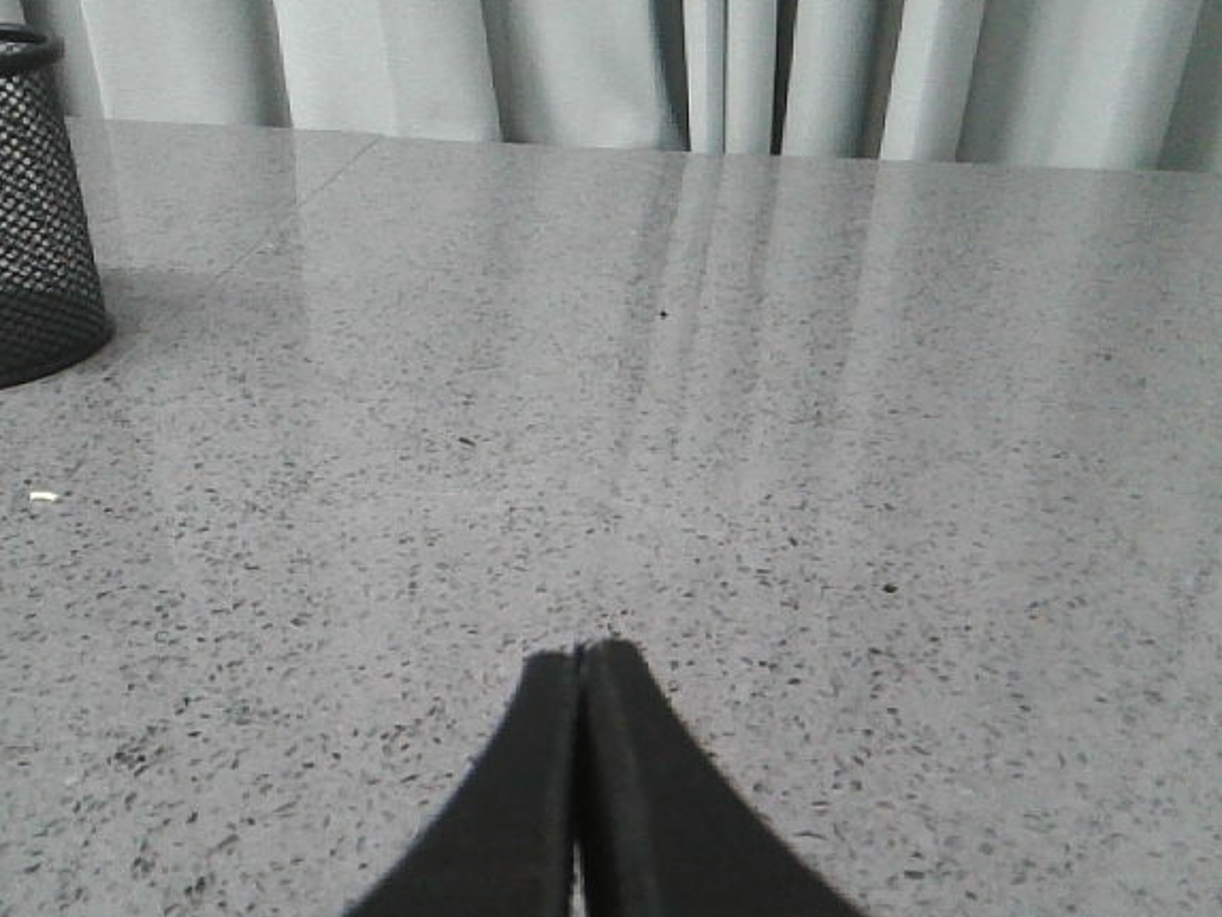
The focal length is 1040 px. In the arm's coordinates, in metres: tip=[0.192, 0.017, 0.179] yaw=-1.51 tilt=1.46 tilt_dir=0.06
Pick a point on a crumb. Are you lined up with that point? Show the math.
Crumb: pixel (43, 495)
Spot straight below the gripper: below the picture
Error right in the picture ≈ -0.143 m
Error up in the picture ≈ 0.154 m
Picture right, in the arm's axes = (cos(yaw), sin(yaw)) = (cos(-1.51), sin(-1.51)) = (0.061, -0.998)
Picture up, in the arm's axes = (-sin(yaw), cos(yaw)) = (0.998, 0.061)
Move = error right × picture right + error up × picture up = -0.143 × (0.061, -0.998) + 0.154 × (0.998, 0.061) = (0.145, 0.152) m
Target = tip + move = (0.192, 0.017) + (0.145, 0.152) = (0.337, 0.169) m
Distance to move = √(0.145² + 0.152²) = 0.210 m
Lined up (within 0.02 m)? 0.210 ≥ 0.02, so no
